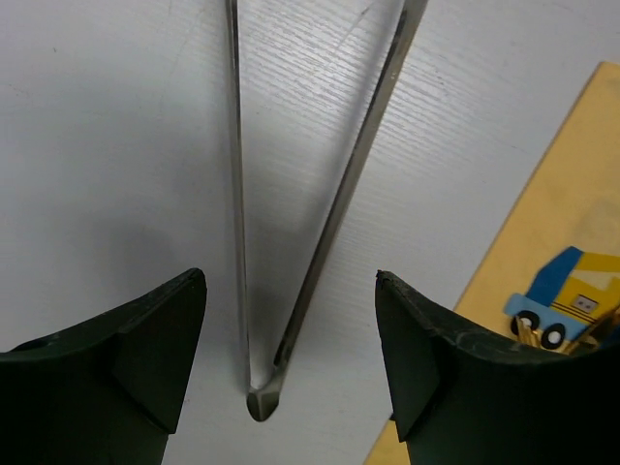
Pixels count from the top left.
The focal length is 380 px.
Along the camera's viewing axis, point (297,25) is 6.5 inches out.
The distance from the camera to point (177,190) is 7.1 inches.
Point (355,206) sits 7.6 inches from the camera.
